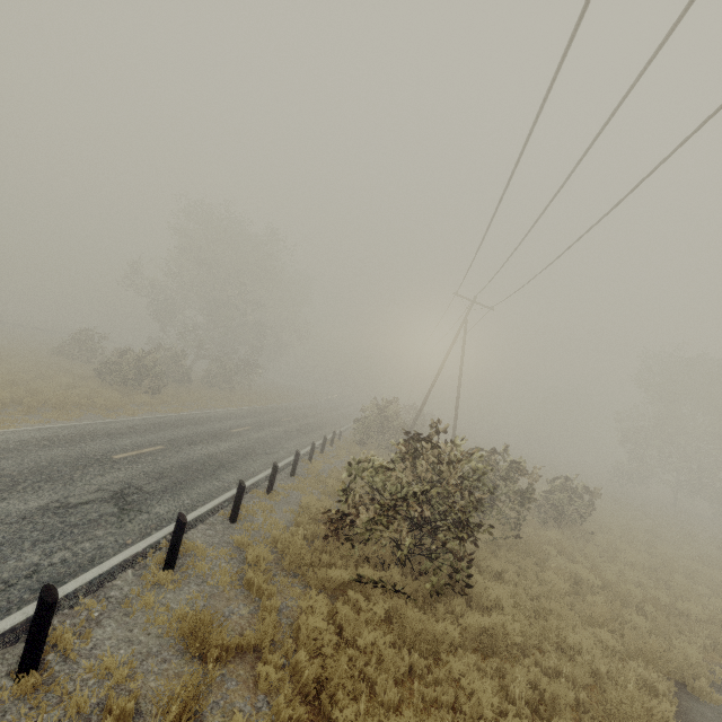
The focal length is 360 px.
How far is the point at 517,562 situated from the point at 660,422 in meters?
31.0

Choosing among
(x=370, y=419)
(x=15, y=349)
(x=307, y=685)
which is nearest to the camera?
(x=307, y=685)

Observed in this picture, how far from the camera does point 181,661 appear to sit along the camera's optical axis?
4938mm

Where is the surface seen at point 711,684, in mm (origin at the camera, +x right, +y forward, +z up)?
(7717, 7953, -7121)

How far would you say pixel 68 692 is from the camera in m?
4.18

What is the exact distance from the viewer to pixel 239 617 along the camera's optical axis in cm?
603

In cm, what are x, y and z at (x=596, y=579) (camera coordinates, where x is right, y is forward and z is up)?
(747, 1146, -693)

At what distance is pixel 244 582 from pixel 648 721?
23.3 feet

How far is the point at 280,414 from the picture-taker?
1100 inches

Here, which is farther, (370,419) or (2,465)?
(370,419)

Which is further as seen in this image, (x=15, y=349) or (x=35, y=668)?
(x=15, y=349)

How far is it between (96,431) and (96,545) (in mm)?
7840

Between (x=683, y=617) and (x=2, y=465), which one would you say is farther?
(x=683, y=617)

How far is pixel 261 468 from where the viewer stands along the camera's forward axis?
13.7m

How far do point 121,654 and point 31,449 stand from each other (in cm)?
788

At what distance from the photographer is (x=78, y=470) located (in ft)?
30.4

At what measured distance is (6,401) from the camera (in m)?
13.6

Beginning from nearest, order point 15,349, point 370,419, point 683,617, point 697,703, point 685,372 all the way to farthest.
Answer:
point 697,703 → point 683,617 → point 370,419 → point 15,349 → point 685,372

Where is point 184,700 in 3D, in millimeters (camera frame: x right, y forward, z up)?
(-2082, 4258, -3998)
